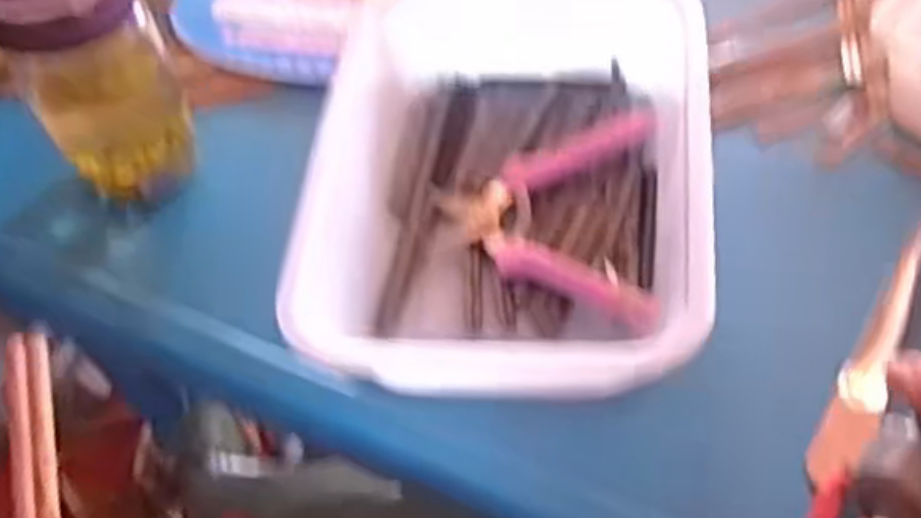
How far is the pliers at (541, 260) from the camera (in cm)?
59.7
